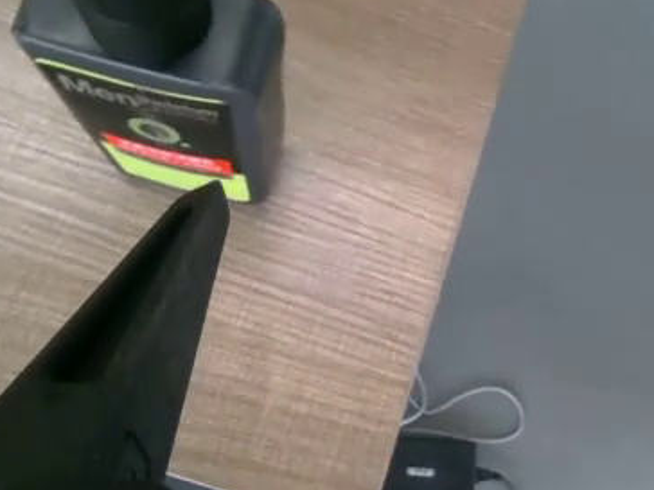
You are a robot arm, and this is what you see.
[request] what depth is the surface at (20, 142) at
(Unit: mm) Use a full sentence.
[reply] From where the picture was taken, the surface at (20, 142) is about 258 millimeters away.
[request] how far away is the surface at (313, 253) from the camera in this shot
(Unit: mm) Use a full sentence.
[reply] In camera coordinates, the surface at (313, 253) has a depth of 261 millimeters.
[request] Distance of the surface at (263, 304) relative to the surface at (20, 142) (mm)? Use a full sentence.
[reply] Between the surface at (20, 142) and the surface at (263, 304), the distance is 119 millimeters.
